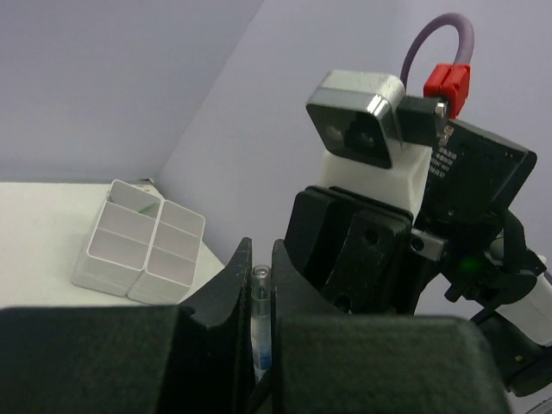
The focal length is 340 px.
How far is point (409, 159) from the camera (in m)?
0.166
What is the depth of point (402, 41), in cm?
71.1
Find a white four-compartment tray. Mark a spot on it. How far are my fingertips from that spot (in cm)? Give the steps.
Where the fingertips would meet: pixel (262, 265), depth ≈ 14.8 cm
White four-compartment tray: pixel (141, 249), depth ≈ 58.6 cm
Ahead = object depth − fingertip depth = 58.6 − 14.8 = 43.8 cm
Right of the fingertips ≈ -23.7 cm
Down from the fingertips ≈ 4.6 cm
Straight-line distance = √(ahead² + right² + down²) = √(43.8² + (-23.7)² + 4.6²) = 50.0 cm
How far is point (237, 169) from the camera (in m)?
0.901
